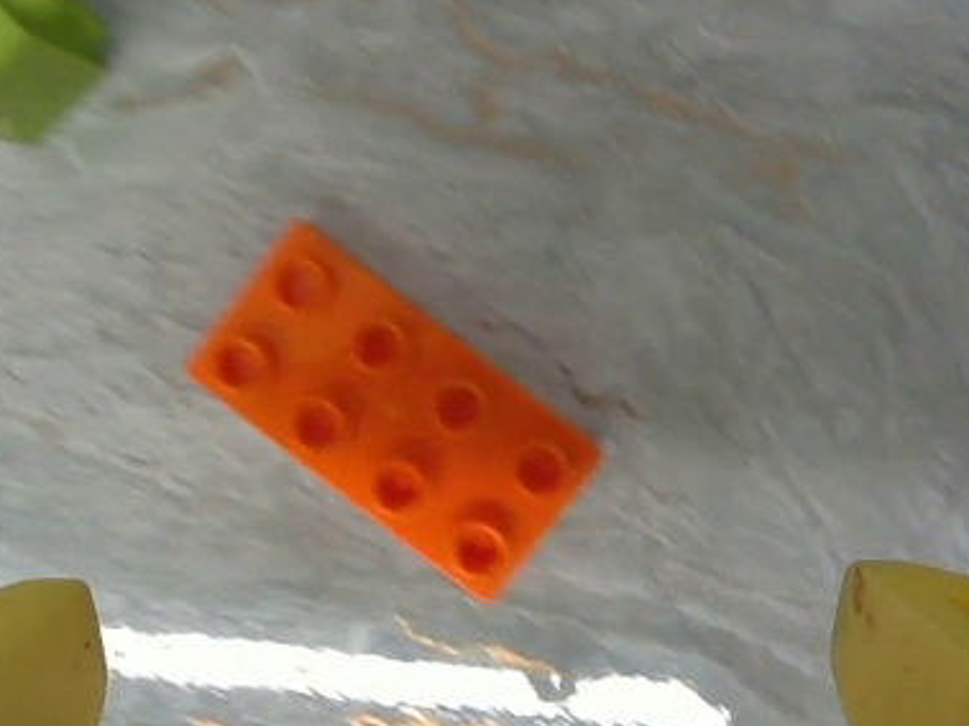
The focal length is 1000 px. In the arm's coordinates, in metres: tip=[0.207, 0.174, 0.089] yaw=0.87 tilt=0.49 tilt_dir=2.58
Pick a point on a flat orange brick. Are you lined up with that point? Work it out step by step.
Flat orange brick: at (395, 440)
Where the gripper would land: (495, 482)
Offset right in the image ~ -0.016 m
Offset up in the image ~ 0.007 m
Image right, in the arm's axes = (cos(yaw), sin(yaw)) = (cos(0.87), sin(0.87)) = (0.645, 0.764)
Image up, in the arm's axes = (-sin(yaw), cos(yaw)) = (-0.764, 0.645)
Move = offset right * image right + offset up * image up = -0.016 * (0.645, 0.764) + 0.007 * (-0.764, 0.645) = (-0.016, -0.008) m
New position = tip + move = (0.207, 0.174) + (-0.016, -0.008) = (0.191, 0.166) m
Length of the move = sqrt((-0.016)**2 + (-0.008)**2) = 0.018 m
Lined up (within 0.02 m)? 0.018 < 0.02, so yes
